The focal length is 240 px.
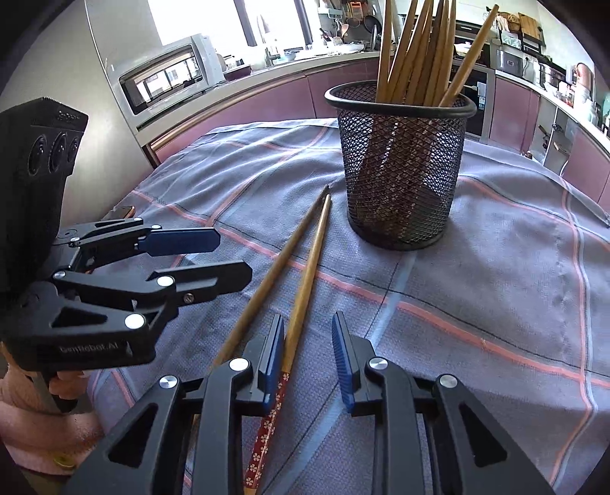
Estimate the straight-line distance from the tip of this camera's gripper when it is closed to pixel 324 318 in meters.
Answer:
0.01

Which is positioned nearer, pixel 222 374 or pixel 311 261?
pixel 222 374

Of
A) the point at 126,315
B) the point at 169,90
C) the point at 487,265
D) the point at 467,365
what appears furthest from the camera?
the point at 169,90

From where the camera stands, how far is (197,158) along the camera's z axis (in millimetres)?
331

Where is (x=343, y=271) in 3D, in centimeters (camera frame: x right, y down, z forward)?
(2.4, 0.5, 15.1)

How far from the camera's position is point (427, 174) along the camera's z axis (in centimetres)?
10.9

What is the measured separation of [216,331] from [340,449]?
0.343ft

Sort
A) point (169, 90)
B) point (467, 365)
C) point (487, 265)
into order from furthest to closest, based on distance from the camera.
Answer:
point (169, 90)
point (487, 265)
point (467, 365)

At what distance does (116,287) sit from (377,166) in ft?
0.47

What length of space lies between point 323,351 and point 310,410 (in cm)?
3.4

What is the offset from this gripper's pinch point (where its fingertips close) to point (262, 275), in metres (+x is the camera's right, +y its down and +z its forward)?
(-0.032, -0.028, 0.034)

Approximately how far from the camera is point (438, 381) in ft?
0.21

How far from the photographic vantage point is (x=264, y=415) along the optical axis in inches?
2.55

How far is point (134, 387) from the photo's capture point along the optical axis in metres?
0.12

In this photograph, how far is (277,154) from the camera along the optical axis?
0.889ft

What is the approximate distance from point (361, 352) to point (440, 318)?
6.0 centimetres

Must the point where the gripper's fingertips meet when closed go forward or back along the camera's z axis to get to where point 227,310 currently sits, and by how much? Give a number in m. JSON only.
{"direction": "forward", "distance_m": 0.021}

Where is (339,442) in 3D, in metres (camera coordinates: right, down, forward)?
(0.016, 0.088, 0.090)

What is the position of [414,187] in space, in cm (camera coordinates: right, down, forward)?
(6.1, -4.3, 11.7)

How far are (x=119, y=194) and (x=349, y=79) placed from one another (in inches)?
51.69

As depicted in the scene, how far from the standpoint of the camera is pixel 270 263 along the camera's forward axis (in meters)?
0.17

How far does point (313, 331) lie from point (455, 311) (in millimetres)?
86

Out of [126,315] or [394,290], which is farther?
[394,290]

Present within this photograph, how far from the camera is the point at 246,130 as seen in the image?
1.161 feet

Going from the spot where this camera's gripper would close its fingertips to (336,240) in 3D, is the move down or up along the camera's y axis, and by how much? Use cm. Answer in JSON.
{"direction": "up", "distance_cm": 5.3}

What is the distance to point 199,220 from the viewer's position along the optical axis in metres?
0.22

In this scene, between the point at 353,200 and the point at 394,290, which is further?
the point at 353,200
